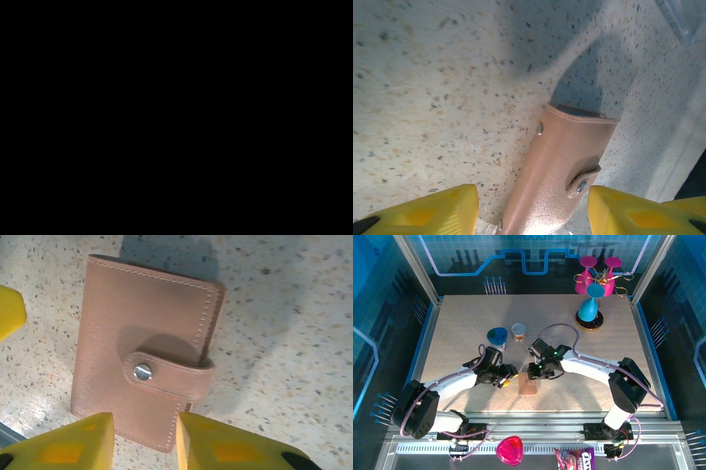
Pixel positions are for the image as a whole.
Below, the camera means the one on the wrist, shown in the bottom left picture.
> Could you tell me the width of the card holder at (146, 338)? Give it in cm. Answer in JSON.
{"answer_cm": 7.9}
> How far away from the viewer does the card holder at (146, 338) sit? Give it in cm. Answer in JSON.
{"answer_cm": 14.0}
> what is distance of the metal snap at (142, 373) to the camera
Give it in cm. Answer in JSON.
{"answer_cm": 14.1}
